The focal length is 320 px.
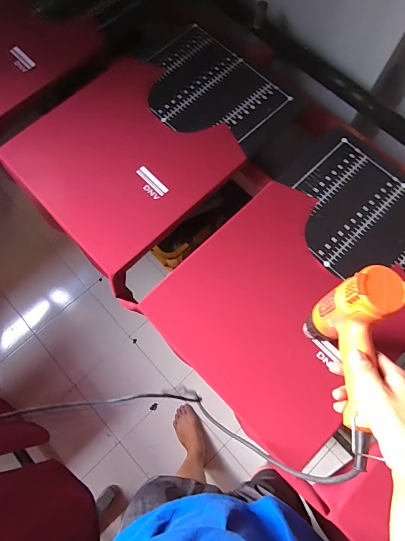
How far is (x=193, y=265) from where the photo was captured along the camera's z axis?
0.643 meters

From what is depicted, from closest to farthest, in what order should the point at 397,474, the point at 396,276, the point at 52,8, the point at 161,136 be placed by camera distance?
the point at 397,474 → the point at 396,276 → the point at 161,136 → the point at 52,8

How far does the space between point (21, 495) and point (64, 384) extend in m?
0.866

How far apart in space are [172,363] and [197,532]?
1041 mm

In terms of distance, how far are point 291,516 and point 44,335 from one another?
1330mm

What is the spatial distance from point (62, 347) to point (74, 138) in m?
1.085

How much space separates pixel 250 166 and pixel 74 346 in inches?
47.21

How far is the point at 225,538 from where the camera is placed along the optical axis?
0.367 meters

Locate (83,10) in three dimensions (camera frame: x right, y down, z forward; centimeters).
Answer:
(-32.5, -70.6, 88.7)

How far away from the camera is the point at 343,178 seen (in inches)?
26.96

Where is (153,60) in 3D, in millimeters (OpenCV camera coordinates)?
(-121, -518, 801)

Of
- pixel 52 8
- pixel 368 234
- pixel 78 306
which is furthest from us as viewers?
pixel 78 306

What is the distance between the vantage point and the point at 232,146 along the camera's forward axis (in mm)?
717

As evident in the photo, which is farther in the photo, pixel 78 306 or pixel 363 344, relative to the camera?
pixel 78 306

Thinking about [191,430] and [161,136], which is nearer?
[161,136]

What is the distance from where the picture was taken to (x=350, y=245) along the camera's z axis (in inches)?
25.13

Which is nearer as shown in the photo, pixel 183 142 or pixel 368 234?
pixel 368 234

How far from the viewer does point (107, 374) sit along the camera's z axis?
4.757ft

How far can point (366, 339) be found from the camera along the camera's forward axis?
37.9cm

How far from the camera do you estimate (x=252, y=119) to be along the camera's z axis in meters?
0.736

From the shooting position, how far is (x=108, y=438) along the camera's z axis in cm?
134.0

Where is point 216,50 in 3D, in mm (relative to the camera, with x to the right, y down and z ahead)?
(34, -542, 799)

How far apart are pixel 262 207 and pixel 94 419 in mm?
1248
